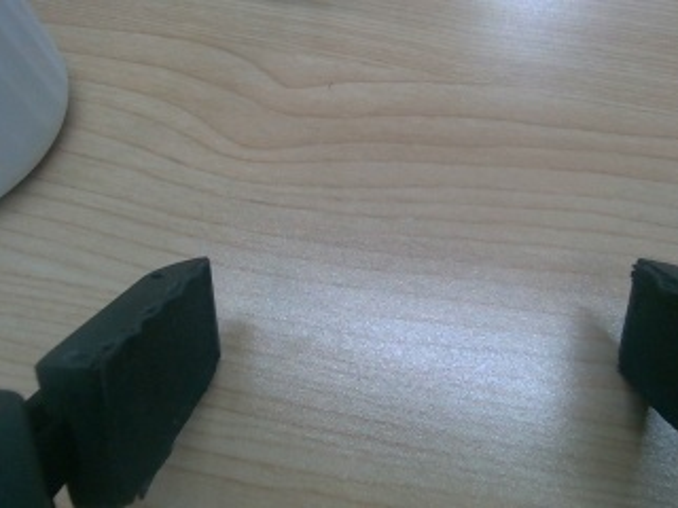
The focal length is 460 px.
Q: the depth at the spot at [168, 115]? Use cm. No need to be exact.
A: 14
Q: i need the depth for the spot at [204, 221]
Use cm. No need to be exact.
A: 12
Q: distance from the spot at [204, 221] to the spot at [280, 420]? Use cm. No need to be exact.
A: 5
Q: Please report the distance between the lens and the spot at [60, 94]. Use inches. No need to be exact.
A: 5
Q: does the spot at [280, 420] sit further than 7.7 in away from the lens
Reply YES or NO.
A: NO
